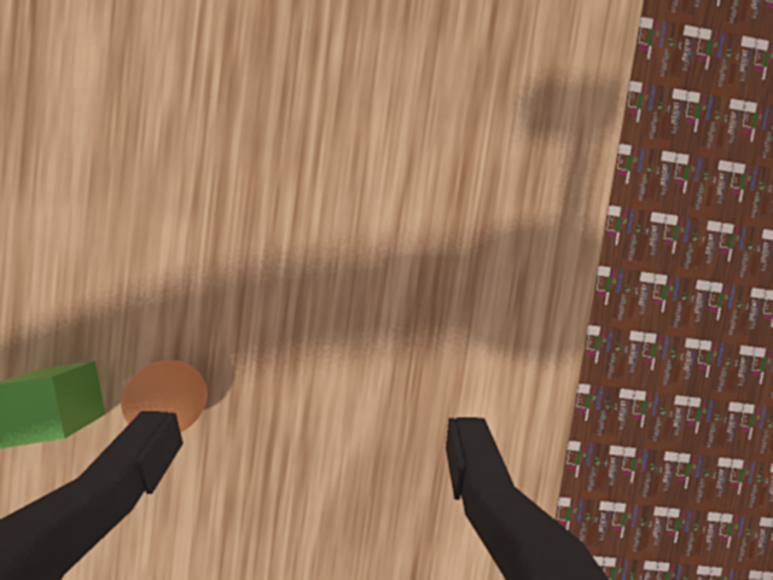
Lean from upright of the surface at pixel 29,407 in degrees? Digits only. 90
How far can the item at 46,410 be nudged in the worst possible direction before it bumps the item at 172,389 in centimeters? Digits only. 2.6
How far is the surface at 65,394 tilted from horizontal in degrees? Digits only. 90
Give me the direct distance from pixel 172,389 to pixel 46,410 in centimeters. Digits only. 6.3
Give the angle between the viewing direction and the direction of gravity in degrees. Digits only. 5
